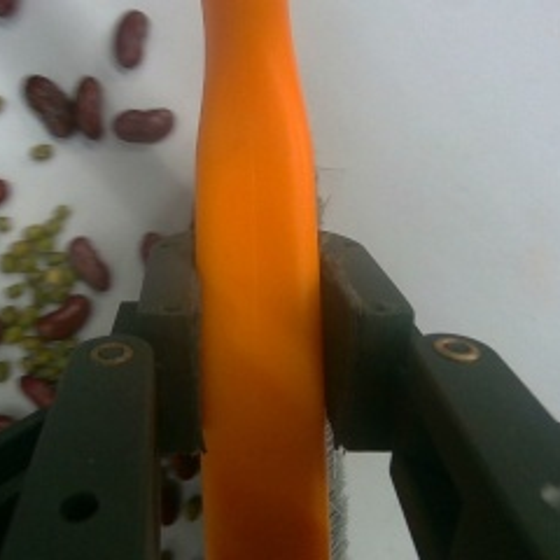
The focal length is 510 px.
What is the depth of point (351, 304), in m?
0.07
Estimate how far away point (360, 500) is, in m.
0.15
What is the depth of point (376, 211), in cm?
16.1
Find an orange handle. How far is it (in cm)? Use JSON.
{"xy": [267, 519], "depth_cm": 7.7}
